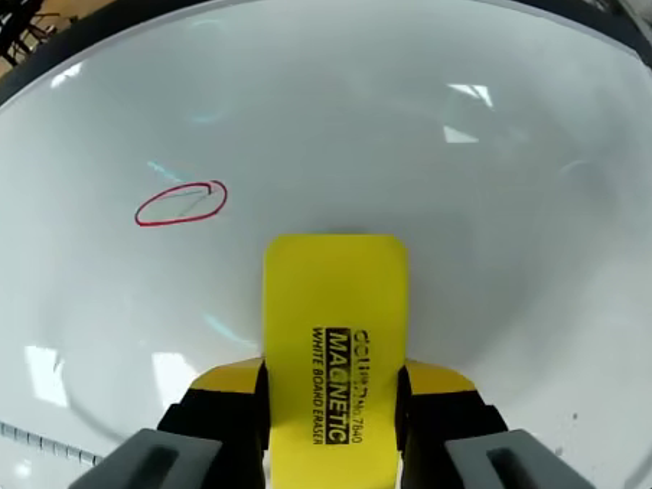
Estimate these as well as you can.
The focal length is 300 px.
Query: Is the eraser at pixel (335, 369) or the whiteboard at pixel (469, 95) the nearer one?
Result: eraser
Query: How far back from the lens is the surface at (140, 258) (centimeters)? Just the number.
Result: 13.0
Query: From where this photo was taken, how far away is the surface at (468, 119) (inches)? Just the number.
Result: 5.5
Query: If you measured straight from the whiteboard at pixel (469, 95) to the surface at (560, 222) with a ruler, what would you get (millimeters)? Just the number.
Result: 87
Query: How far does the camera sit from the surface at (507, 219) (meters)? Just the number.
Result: 0.131
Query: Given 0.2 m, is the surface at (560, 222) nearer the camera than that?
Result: Yes
